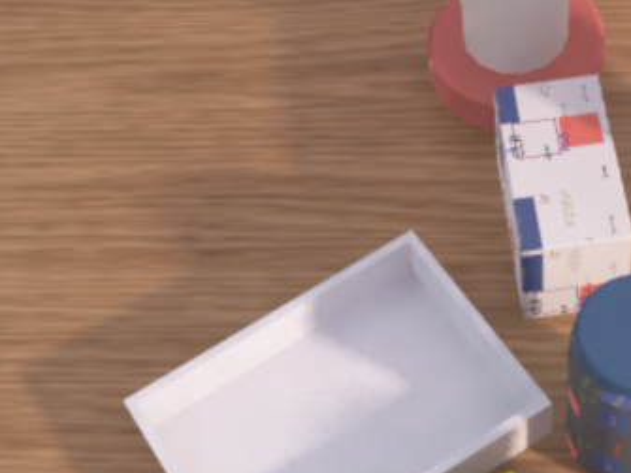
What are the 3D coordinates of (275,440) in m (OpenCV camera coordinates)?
(-0.024, 0.123, 0.812)

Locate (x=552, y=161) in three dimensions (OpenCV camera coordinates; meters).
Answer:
(0.142, -0.045, 0.802)

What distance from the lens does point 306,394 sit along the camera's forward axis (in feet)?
2.708

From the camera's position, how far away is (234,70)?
38.67 inches

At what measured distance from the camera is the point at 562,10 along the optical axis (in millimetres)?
870

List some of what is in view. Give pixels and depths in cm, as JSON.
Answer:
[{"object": "tray", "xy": [338, 419], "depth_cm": 81.3}]

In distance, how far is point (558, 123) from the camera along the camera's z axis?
32.16 inches

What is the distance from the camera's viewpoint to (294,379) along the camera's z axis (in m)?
0.832

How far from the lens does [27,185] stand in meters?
0.951

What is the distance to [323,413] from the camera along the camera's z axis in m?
0.817

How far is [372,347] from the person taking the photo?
2.746ft
